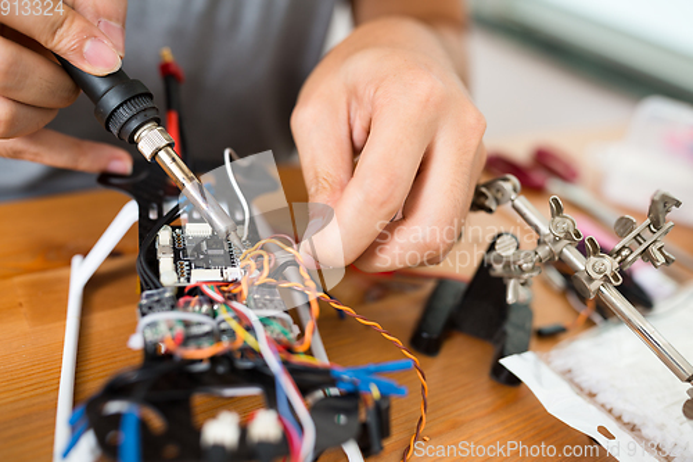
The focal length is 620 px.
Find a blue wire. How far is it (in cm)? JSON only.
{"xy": [286, 407], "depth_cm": 23.5}
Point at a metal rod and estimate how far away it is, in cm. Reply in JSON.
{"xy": [198, 194], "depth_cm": 28.8}
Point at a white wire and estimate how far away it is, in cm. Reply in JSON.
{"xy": [284, 383], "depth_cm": 23.9}
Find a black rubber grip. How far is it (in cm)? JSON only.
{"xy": [117, 100], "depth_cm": 28.9}
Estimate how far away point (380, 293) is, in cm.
39.5
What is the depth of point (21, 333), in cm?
31.9
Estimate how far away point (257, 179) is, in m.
0.36
